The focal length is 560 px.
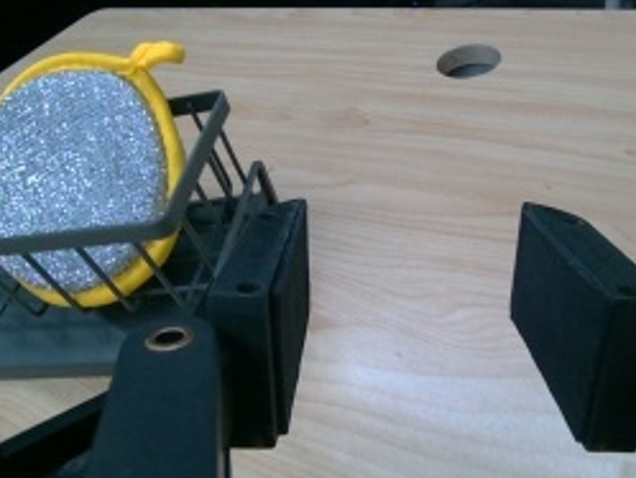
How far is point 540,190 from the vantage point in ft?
1.00

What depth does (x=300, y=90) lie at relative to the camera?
18.02 inches

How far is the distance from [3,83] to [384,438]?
0.62 metres

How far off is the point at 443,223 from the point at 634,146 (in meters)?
0.12

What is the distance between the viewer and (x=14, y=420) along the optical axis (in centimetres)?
30.2

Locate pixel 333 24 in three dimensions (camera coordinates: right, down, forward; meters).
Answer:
(0.015, -0.206, 0.530)

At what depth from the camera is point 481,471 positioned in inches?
8.53

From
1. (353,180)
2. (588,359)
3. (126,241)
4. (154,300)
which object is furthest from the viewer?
(353,180)

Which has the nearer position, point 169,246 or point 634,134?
point 169,246

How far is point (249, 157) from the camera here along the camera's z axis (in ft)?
1.34

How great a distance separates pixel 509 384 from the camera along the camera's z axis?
23.5cm

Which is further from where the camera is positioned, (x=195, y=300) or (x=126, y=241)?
(x=195, y=300)

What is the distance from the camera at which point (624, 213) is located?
277 mm

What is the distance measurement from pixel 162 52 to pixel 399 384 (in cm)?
17.9

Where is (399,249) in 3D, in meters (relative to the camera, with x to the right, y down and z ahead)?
(0.046, 0.006, 0.305)

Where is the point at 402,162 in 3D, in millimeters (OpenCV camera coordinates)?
(55, -50, 357)

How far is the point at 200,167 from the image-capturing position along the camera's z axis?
248 millimetres

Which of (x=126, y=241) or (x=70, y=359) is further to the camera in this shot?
(x=70, y=359)

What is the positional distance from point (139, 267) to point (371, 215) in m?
0.14

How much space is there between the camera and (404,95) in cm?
41.0

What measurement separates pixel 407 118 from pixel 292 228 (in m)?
0.31

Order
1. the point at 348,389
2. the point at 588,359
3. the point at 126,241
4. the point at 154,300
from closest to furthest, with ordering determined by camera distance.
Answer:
the point at 588,359
the point at 126,241
the point at 348,389
the point at 154,300

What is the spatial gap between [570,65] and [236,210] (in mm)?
262
